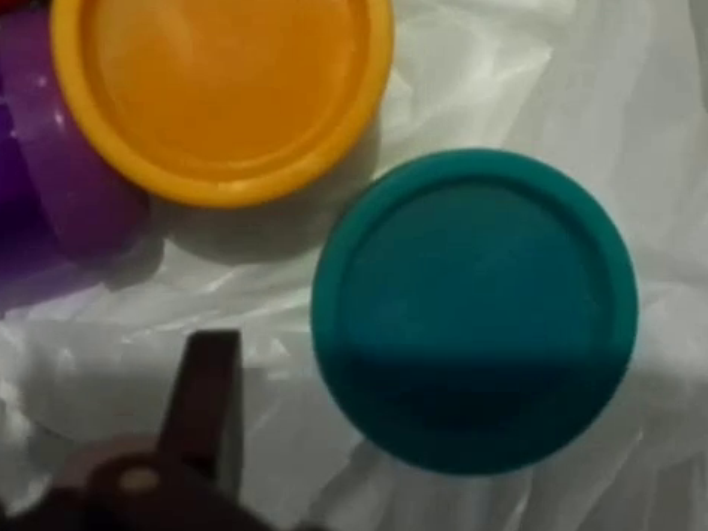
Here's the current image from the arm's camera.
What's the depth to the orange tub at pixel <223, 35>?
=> That's 166 mm.
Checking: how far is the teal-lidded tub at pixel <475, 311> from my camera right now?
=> 175 mm or so.
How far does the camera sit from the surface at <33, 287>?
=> Estimated at 203 mm.
